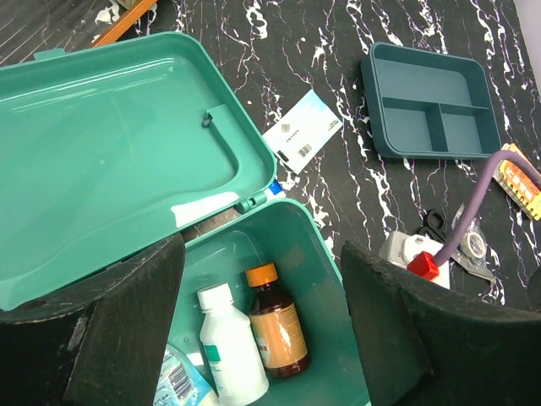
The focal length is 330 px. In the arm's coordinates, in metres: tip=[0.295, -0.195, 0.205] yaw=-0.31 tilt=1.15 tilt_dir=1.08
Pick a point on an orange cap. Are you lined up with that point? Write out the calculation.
Orange cap: pixel (259, 275)
Where the gripper would land if it went straight down: (190, 268)
Gap right in the picture ~ 0.059 m
Gap up in the picture ~ -0.006 m
Picture right, in the arm's axes = (cos(yaw), sin(yaw)) = (cos(-0.31), sin(-0.31)) = (0.952, -0.305)
Picture up, in the arm's axes = (-sin(yaw), cos(yaw)) = (0.305, 0.952)
Move = gap right * picture right + gap up * picture up = 0.059 * (0.952, -0.305) + (-0.006) * (0.305, 0.952) = (0.054, -0.024) m
Target = tip + move = (0.295, -0.195) + (0.054, -0.024) = (0.349, -0.219) m
Length of the move = sqrt(0.054**2 + (-0.024)**2) = 0.059 m
Lined up (within 0.02 m)? 0.059 >= 0.02, so no
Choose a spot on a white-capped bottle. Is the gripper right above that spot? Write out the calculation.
White-capped bottle: pixel (241, 381)
Where the gripper would land if it went straight down: (190, 268)
Gap right in the picture ~ 0.040 m
Gap up in the picture ~ -0.093 m
Picture right, in the arm's axes = (cos(yaw), sin(yaw)) = (cos(-0.31), sin(-0.31)) = (0.952, -0.305)
Picture up, in the arm's axes = (-sin(yaw), cos(yaw)) = (0.305, 0.952)
Move = gap right * picture right + gap up * picture up = 0.040 * (0.952, -0.305) + (-0.093) * (0.305, 0.952) = (0.010, -0.101) m
Target = tip + move = (0.295, -0.195) + (0.010, -0.101) = (0.305, -0.296) m
Length of the move = sqrt(0.010**2 + (-0.101)**2) = 0.101 m
Lined up (within 0.02 m)? 0.101 >= 0.02, so no
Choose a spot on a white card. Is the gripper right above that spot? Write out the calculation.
White card: pixel (301, 133)
Where the gripper would land if it went straight down: (190, 268)
Gap right in the picture ~ 0.117 m
Gap up in the picture ~ 0.158 m
Picture right, in the arm's axes = (cos(yaw), sin(yaw)) = (cos(-0.31), sin(-0.31)) = (0.952, -0.305)
Picture up, in the arm's axes = (-sin(yaw), cos(yaw)) = (0.305, 0.952)
Move = gap right * picture right + gap up * picture up = 0.117 * (0.952, -0.305) + 0.158 * (0.305, 0.952) = (0.160, 0.115) m
Target = tip + move = (0.295, -0.195) + (0.160, 0.115) = (0.455, -0.080) m
Length of the move = sqrt(0.160**2 + 0.115**2) = 0.197 m
Lined up (within 0.02 m)? 0.197 >= 0.02, so no
